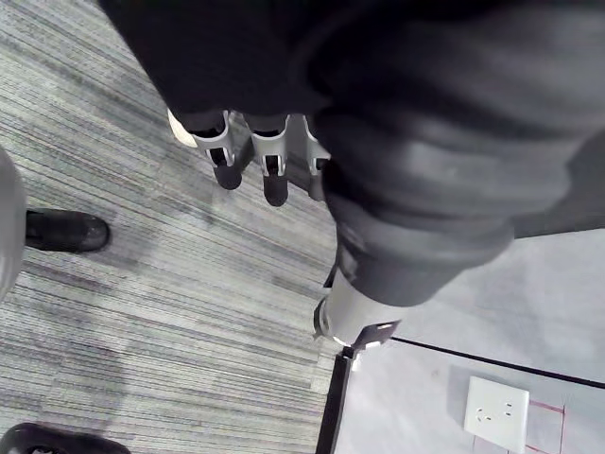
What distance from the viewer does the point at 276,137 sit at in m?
0.152

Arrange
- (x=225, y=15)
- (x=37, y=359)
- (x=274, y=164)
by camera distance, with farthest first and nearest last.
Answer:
(x=37, y=359) > (x=274, y=164) > (x=225, y=15)

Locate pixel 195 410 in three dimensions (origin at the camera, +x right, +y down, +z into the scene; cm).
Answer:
(-23.3, 35.1, 57.7)

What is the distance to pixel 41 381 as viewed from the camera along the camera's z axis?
18.33 inches

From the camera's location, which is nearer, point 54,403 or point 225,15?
point 225,15

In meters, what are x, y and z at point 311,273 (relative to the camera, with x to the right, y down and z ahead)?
(0.002, 0.095, 0.722)

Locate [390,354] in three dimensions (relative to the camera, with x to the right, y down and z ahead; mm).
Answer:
(173, 255, 620)

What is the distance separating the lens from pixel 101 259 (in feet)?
1.687

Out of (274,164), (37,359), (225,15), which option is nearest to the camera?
(225,15)

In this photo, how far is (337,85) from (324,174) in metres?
0.027

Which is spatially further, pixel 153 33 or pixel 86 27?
pixel 86 27

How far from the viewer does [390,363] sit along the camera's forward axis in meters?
0.611

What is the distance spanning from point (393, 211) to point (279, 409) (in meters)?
0.717

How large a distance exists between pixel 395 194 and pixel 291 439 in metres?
0.777

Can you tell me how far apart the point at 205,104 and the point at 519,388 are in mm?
531

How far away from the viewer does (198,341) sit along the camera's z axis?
586 mm

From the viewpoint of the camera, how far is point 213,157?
0.160 m

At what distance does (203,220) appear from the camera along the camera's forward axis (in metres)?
0.599

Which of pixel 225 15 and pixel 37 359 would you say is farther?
pixel 37 359

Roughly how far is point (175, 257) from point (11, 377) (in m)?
0.302

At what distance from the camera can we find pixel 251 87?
7.5cm

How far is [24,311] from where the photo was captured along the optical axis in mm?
461

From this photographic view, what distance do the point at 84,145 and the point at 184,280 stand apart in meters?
0.299
